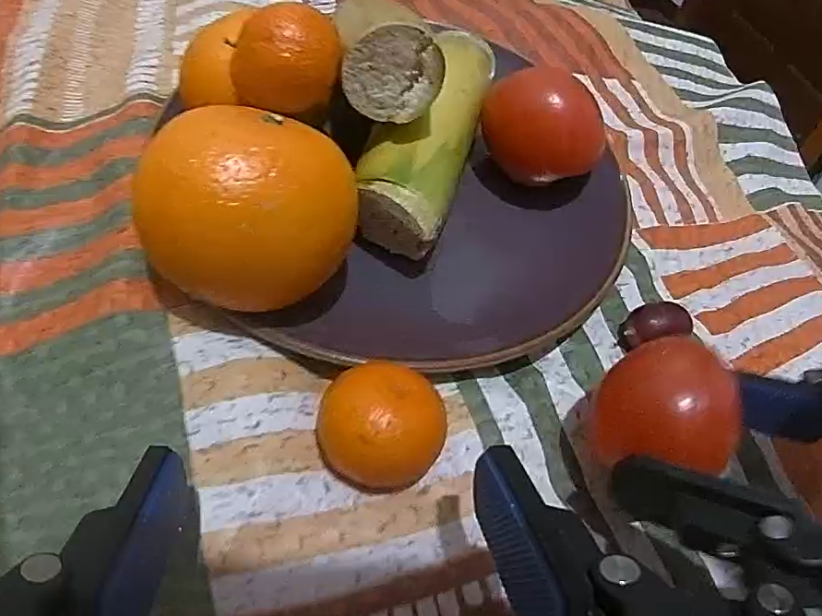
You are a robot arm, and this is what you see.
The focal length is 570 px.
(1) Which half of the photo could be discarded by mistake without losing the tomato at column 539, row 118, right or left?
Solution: left
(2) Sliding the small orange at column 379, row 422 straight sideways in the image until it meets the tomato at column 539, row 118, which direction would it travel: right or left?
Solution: right
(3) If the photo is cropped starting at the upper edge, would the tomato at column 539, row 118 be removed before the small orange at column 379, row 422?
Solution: yes
